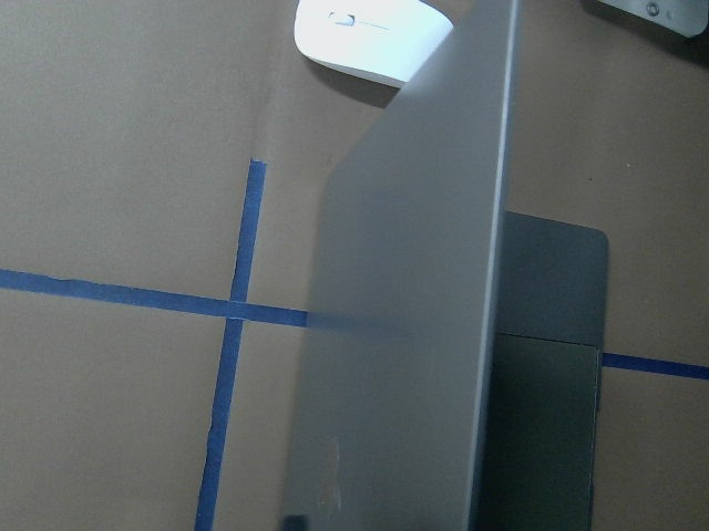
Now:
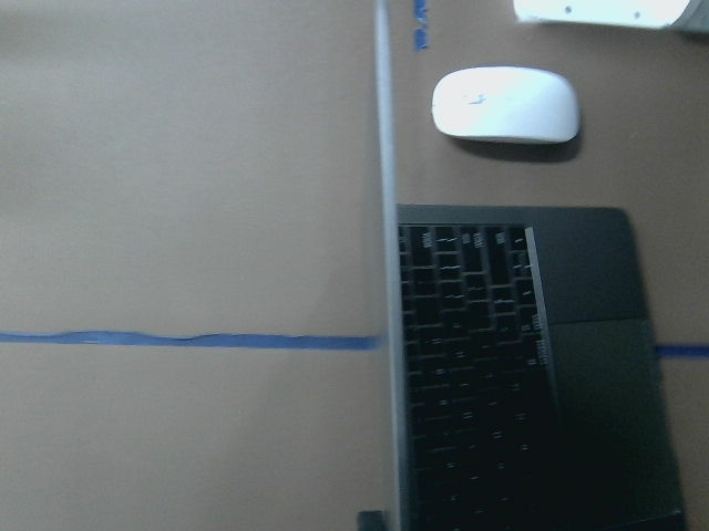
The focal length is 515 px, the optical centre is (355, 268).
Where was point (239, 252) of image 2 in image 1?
out of view
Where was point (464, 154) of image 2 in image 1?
[323, 85]
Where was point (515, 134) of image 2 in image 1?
[384, 72]
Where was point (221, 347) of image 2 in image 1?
out of view
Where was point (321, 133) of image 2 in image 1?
[144, 22]
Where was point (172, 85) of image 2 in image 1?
out of view
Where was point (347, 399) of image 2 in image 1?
[130, 365]
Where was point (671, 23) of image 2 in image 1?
out of view
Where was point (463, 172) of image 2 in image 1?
[319, 107]
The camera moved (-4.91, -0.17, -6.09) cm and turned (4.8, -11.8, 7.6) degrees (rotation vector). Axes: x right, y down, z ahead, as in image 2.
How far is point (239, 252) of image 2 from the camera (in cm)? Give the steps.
Match in image 1: out of view, so can't triangulate
Depth by eye ≈ 37.4 cm
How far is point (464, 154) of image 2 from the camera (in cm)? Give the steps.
Match in image 1: (323, 85)
Lens distortion: small
Corrected for the turn = (323, 85) rotated by (-4.8, 11.8, -7.6) degrees = (408, 130)
Parallax in x = 408 − 464 = -56 px
Pixels from centre = 408 − 355 = 53 px
Depth = (focal length × move right − pixels from centre × move ahead) / parallax = (515 × (-4.91) − 53 × (-6.09)) / (-56) = (-2528.65 − (-322.77)) / (-56) = -2205.88 / (-56) = 39.4 cm
